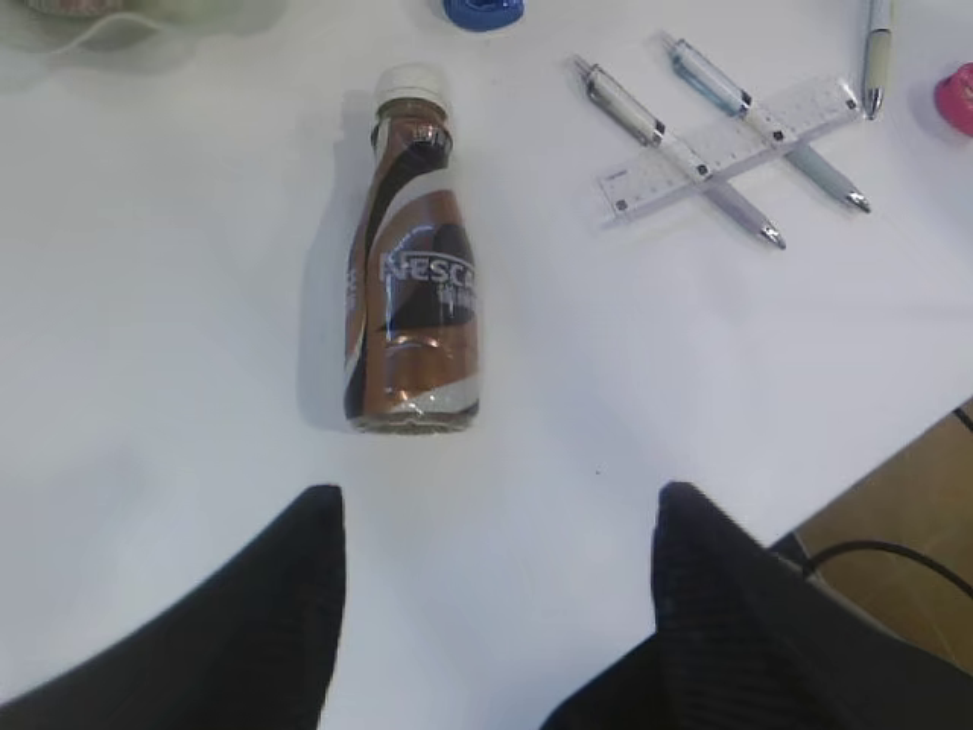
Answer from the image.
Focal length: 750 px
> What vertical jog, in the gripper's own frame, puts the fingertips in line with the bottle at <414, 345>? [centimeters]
3.7 centimeters down.
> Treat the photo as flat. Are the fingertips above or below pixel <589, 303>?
Below.
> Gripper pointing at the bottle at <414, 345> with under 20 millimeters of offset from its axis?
No.
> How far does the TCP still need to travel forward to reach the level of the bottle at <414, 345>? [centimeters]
17.7 centimeters.
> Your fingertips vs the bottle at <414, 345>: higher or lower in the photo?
Lower.
